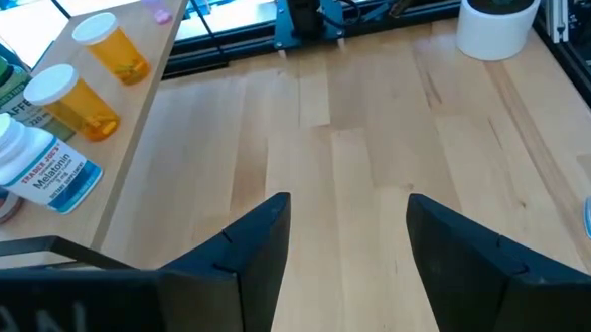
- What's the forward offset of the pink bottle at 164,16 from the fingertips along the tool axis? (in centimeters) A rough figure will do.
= 37
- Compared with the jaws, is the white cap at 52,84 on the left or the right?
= left
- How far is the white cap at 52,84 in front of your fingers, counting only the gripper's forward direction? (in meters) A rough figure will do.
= 0.19
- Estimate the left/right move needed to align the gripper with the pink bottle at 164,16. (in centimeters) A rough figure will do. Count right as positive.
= -22
